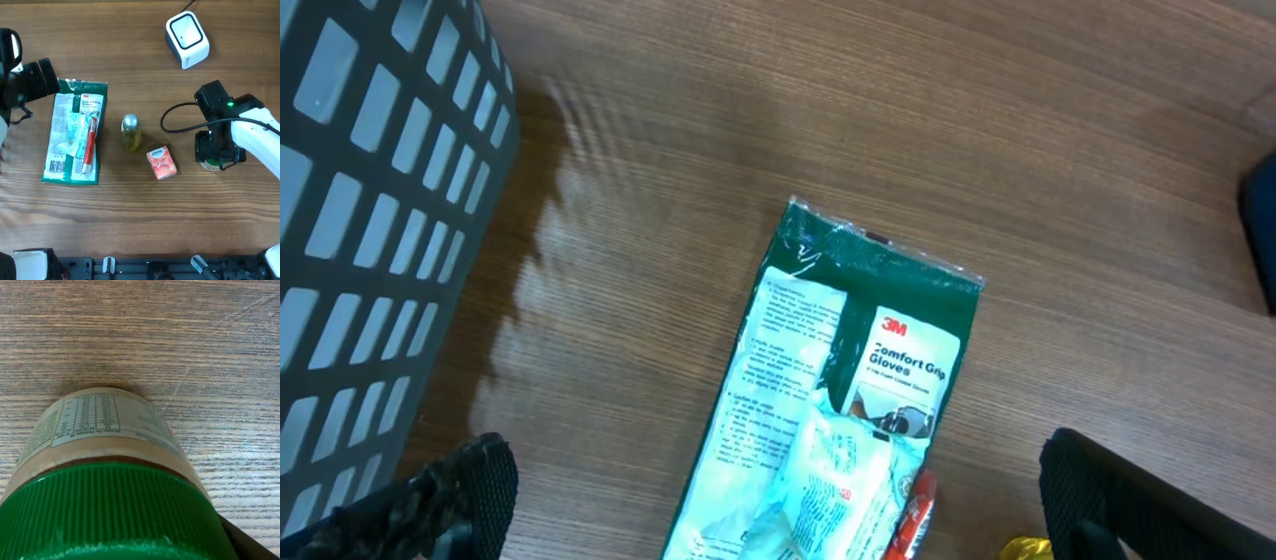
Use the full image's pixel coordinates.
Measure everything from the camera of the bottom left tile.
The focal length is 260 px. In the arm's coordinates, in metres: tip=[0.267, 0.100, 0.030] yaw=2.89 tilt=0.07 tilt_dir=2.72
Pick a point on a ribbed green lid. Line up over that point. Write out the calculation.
Ribbed green lid: at (104, 515)
Going straight down, the gripper lands at: (100, 456)
Error right in the picture ≈ -0.002 m
Error up in the picture ≈ 0.032 m, after correcting for the viewing angle (in raw pixels, the point is below the landing spot)
Picture right, in the arm's axes = (cos(yaw), sin(yaw)) = (cos(2.89), sin(2.89)) = (-0.969, 0.249)
Picture up, in the arm's axes = (-sin(yaw), cos(yaw)) = (-0.249, -0.969)
Move = error right × picture right + error up × picture up = -0.002 × (-0.969, 0.249) + 0.032 × (-0.249, -0.969) = (-0.006, -0.032) m
Goal = tip + move = (0.267, 0.100) + (-0.006, -0.032) = (0.261, 0.068) m
Distance to move = √((-0.006)² + (-0.032)²) = 0.033 m
Already lined up (within 0.02 m)? 0.033 ≥ 0.02, so no
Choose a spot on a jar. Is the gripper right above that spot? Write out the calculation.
Jar: at (107, 430)
Going straight down, the gripper lands at: (100, 456)
Error right in the picture ≈ 0.001 m
Error up in the picture ≈ 0.036 m
Picture right, in the arm's axes = (cos(yaw), sin(yaw)) = (cos(2.89), sin(2.89)) = (-0.969, 0.249)
Picture up, in the arm's axes = (-sin(yaw), cos(yaw)) = (-0.249, -0.969)
Move = error right × picture right + error up × picture up = 0.001 × (-0.969, 0.249) + 0.036 × (-0.249, -0.969) = (-0.010, -0.035) m
Goal = tip + move = (0.267, 0.100) + (-0.010, -0.035) = (0.257, 0.065) m
Distance to move = √((-0.010)² + (-0.035)²) = 0.036 m
Lined up (within 0.02 m)? 0.036 ≥ 0.02, so no
